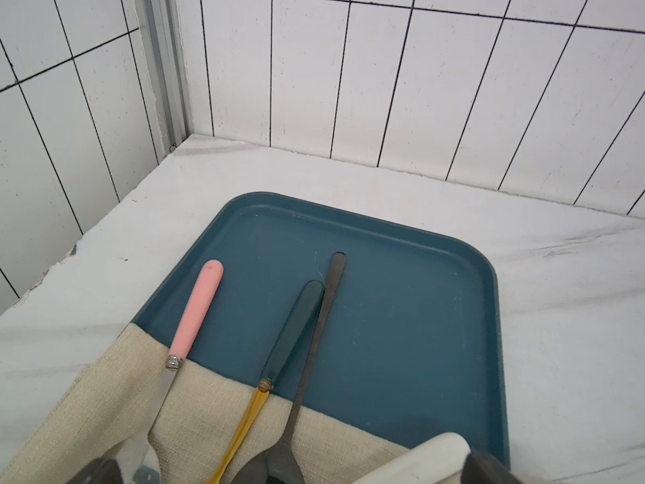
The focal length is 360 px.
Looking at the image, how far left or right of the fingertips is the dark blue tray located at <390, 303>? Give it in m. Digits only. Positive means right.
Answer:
+0.086
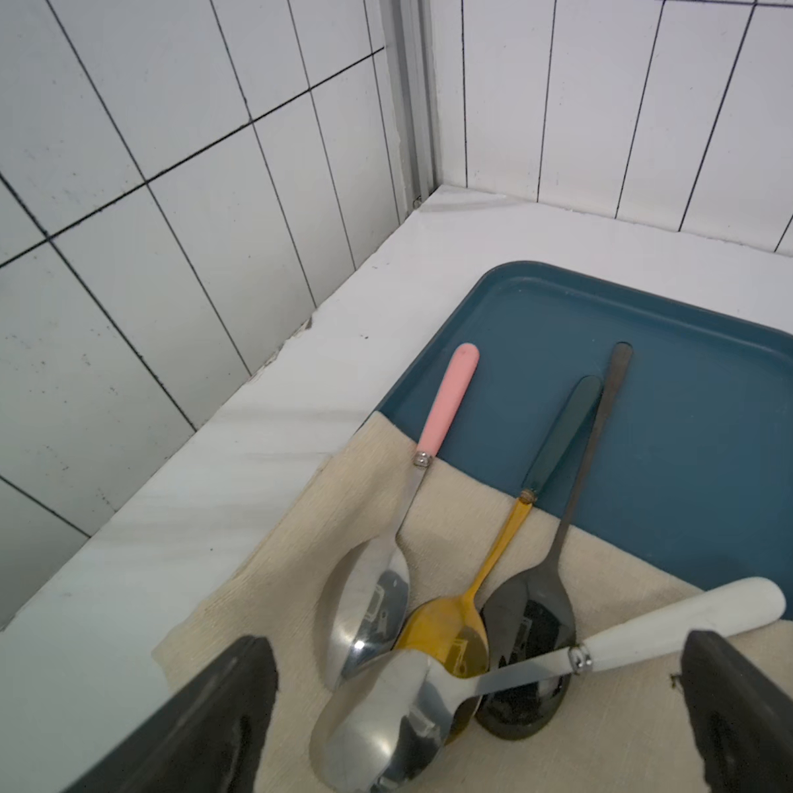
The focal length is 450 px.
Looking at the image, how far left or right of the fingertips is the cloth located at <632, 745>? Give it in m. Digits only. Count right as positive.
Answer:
+0.061
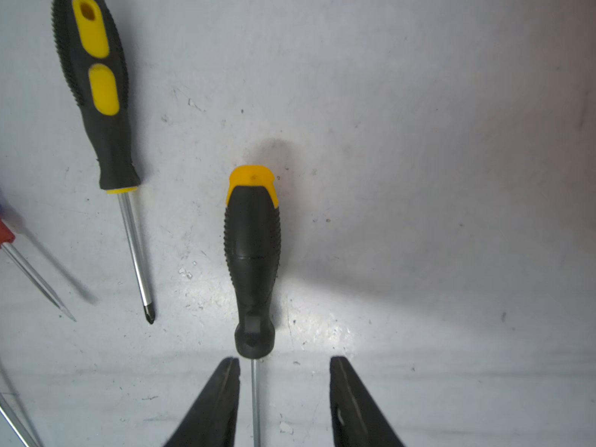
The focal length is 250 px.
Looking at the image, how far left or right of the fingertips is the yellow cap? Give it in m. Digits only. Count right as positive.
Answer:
-0.014
